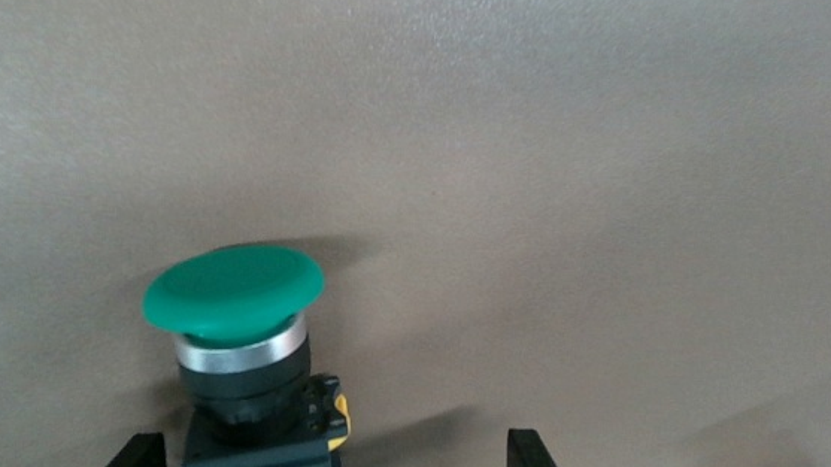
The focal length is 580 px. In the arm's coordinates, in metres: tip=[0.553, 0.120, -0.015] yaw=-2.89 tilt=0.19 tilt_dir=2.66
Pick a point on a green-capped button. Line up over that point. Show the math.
Green-capped button: at (230, 297)
Going straight down, the gripper lands at: (339, 444)
Error right in the image ≈ -0.023 m
Error up in the image ≈ 0.055 m
Image right, in the arm's axes = (cos(yaw), sin(yaw)) = (cos(-2.89), sin(-2.89)) = (-0.969, -0.249)
Image up, in the arm's axes = (-sin(yaw), cos(yaw)) = (0.249, -0.969)
Move = error right × image right + error up × image up = -0.023 × (-0.969, -0.249) + 0.055 × (0.249, -0.969) = (0.036, -0.048) m
Goal = tip + move = (0.553, 0.120) + (0.036, -0.048) = (0.589, 0.072) m
Distance to move = √(0.036² + (-0.048)²) = 0.060 m
Lined up already (within 0.02 m)? 0.060 ≥ 0.02, so no
